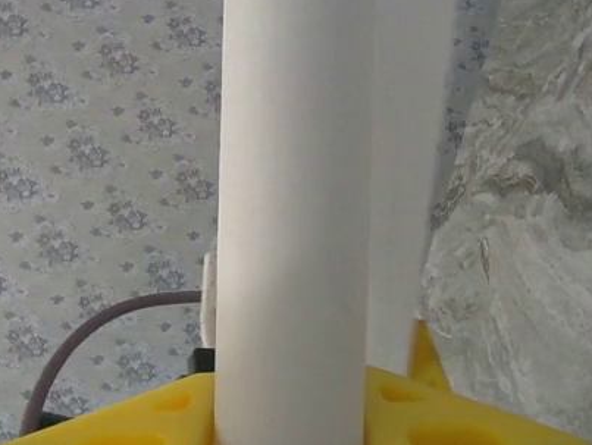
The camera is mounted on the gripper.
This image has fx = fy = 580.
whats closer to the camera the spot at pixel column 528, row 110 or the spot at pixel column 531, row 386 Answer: The closer one is the spot at pixel column 531, row 386.
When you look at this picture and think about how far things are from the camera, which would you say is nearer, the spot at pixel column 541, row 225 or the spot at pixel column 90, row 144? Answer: The spot at pixel column 541, row 225, I think.
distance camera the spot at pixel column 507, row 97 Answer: It's roughly 63.5 centimetres from the lens.
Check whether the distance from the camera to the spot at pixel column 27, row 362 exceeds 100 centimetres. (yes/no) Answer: no
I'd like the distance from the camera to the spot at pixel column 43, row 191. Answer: Looks like 65.1 centimetres.
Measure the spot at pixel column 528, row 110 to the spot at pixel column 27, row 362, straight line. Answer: About 62.3 centimetres.
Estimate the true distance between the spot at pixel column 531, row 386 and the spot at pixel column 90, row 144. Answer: They're about 51.9 centimetres apart.
